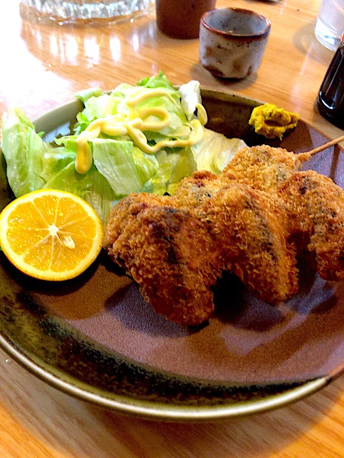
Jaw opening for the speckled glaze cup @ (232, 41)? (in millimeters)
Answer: 61 millimeters
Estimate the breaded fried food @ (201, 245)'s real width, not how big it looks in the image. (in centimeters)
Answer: 7.9 centimeters
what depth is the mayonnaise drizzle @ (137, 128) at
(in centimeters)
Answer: 32.6 centimeters
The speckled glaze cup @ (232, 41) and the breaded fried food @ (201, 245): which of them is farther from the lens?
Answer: the speckled glaze cup
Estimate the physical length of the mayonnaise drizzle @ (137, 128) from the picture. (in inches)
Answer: 3.5 inches
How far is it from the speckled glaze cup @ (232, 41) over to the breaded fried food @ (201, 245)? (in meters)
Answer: 0.201 meters
